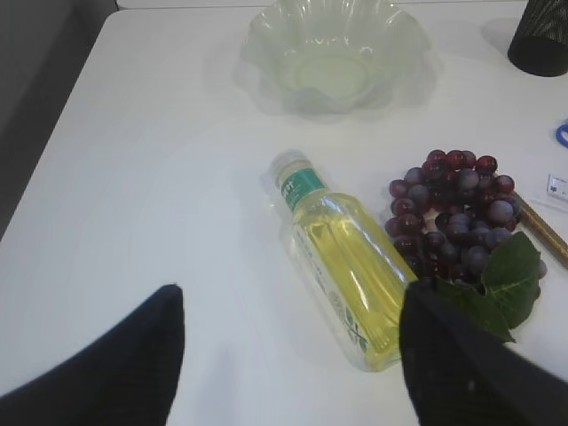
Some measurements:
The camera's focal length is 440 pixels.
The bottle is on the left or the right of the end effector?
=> right
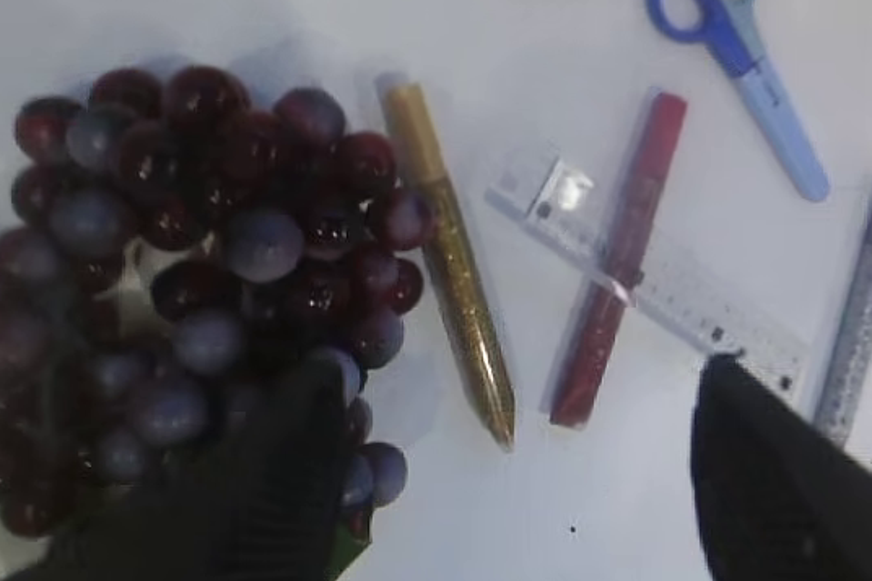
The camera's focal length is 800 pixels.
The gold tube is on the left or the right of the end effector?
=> left
